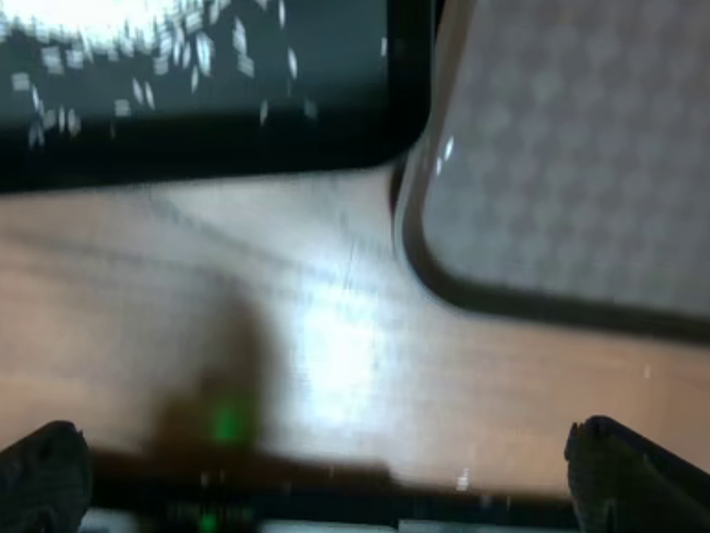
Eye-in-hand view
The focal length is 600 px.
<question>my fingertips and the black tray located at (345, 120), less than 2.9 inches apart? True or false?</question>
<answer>False</answer>
